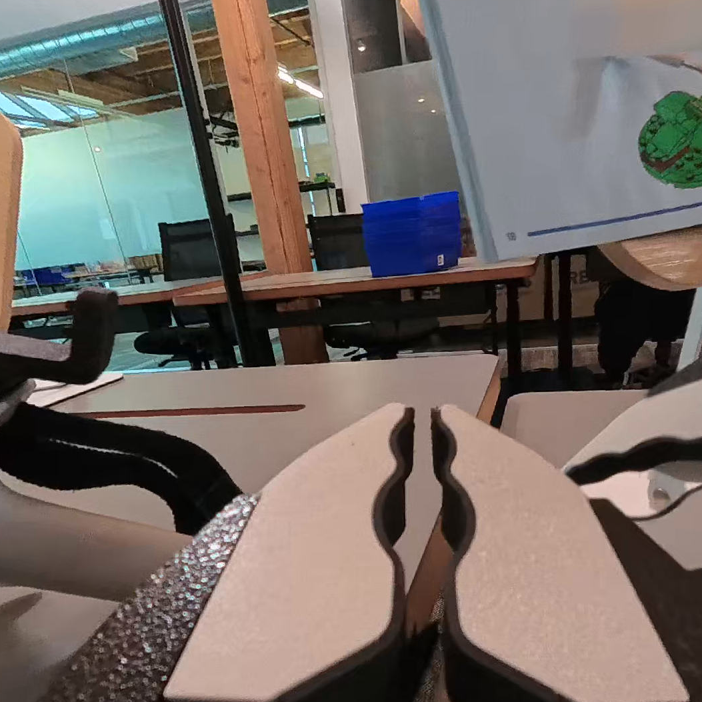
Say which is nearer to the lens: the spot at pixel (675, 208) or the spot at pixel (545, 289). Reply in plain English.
The spot at pixel (675, 208).
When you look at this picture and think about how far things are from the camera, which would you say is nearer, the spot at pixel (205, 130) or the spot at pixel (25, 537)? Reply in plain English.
The spot at pixel (25, 537).
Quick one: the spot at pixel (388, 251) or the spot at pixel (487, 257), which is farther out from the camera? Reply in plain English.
It would be the spot at pixel (388, 251).
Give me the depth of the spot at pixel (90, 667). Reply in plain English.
6.5 cm from the camera.
